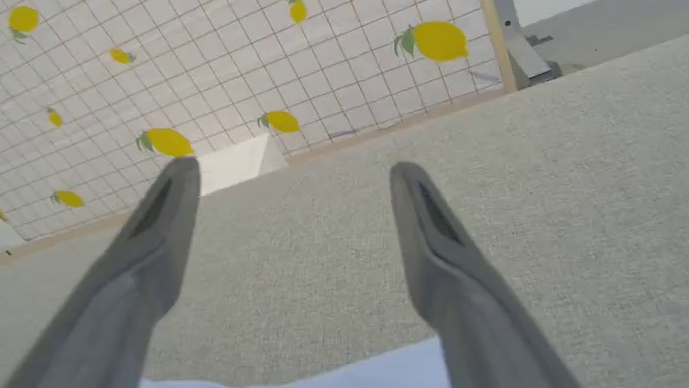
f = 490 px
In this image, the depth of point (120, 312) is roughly 0.07 meters.
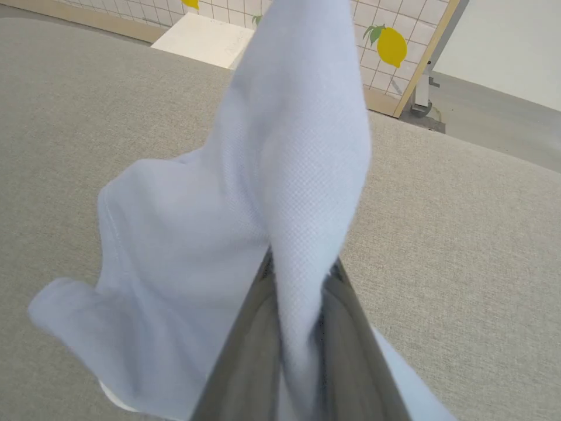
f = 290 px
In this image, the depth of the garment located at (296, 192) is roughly 0.08 meters.
